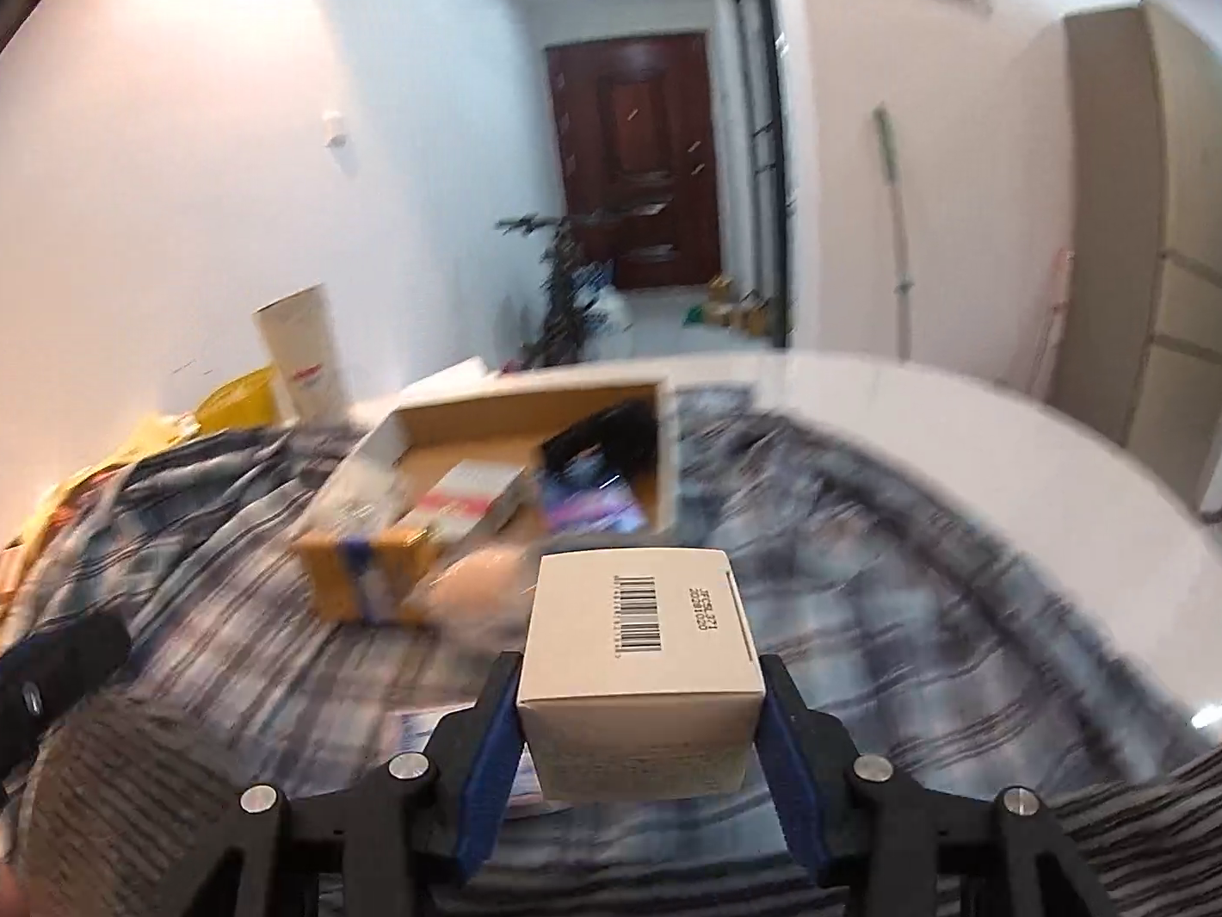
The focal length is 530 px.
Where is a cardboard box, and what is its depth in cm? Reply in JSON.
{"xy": [643, 686], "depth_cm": 10.1}
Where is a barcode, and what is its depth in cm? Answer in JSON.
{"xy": [633, 593], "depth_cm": 12.5}
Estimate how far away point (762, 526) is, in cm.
28.0
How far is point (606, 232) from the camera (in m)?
3.600
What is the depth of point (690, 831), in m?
0.171
